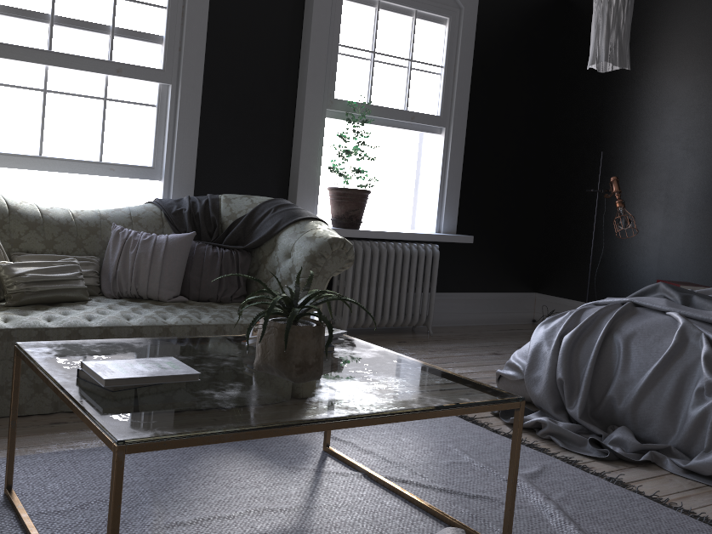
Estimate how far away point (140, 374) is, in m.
2.306
